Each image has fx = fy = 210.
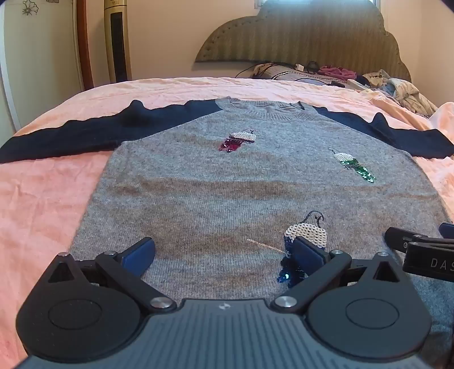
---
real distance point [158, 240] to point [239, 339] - 4 inches.
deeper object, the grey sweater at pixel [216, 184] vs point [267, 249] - The grey sweater at pixel [216, 184].
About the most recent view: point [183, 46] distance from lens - 42 inches.
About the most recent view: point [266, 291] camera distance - 4 inches.
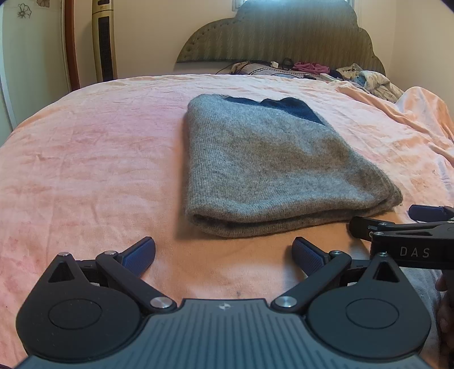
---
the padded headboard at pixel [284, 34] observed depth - 47 inches.
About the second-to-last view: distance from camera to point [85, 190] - 7 inches.
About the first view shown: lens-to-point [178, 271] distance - 5 inches.
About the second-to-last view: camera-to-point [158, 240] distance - 6 inches.
